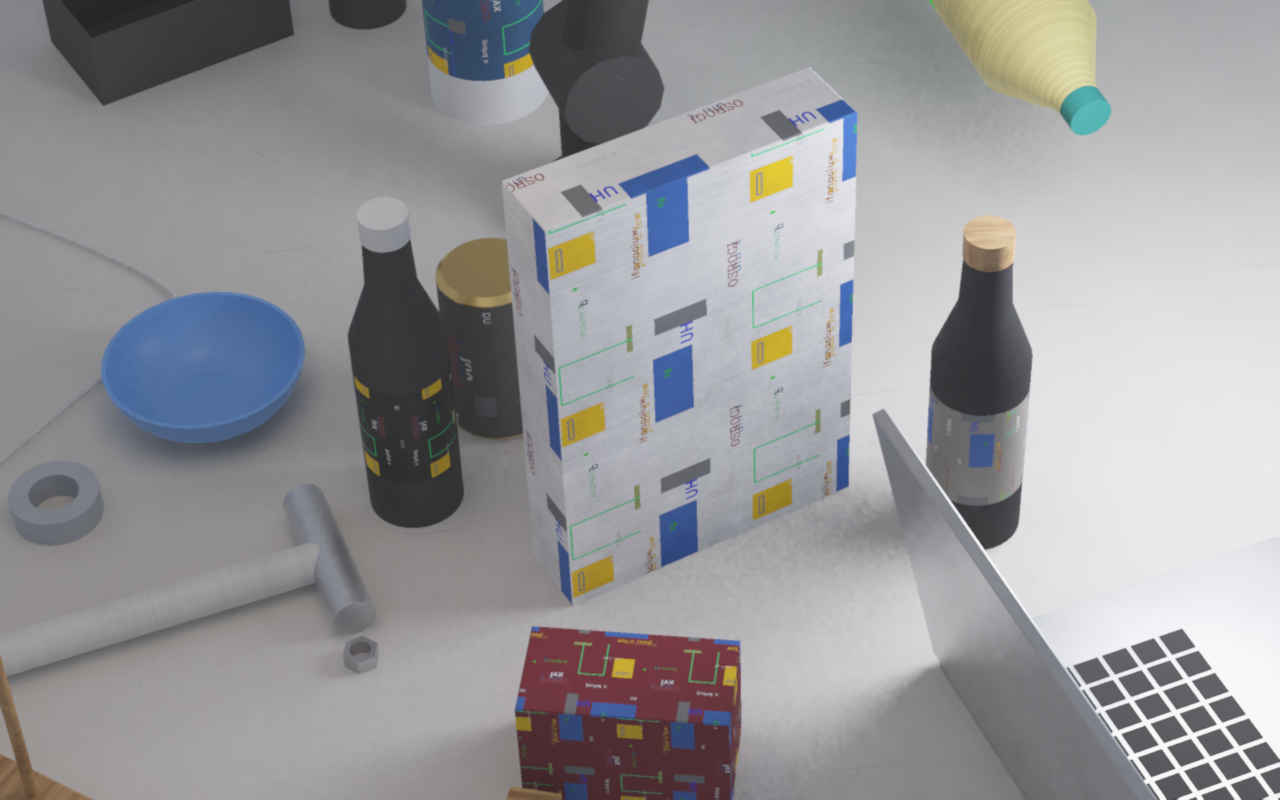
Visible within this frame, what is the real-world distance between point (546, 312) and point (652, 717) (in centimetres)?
23.1

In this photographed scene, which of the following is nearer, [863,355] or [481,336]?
[481,336]

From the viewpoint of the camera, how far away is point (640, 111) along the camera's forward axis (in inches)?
74.62

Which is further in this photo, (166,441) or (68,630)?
(166,441)

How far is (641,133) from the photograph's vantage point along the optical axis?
1585 millimetres

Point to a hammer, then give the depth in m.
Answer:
(213, 593), 1.716 m

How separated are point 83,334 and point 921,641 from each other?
624 millimetres

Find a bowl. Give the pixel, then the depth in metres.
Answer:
(204, 366), 1.893 metres

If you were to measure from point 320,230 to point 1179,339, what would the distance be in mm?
602

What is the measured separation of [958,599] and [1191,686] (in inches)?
7.93

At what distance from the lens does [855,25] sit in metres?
2.16

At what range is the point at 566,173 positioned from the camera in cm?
156.1

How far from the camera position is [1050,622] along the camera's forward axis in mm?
1689

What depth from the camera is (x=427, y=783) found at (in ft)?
5.35

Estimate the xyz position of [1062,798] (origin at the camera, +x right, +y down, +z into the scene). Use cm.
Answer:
(22.4, 21.1, 150.1)

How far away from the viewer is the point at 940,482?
1.72 meters

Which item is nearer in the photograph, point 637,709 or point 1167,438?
point 637,709

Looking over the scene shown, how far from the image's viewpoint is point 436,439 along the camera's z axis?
173.8 cm

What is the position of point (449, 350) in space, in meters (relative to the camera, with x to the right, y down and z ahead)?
(-0.121, -0.031, 1.799)
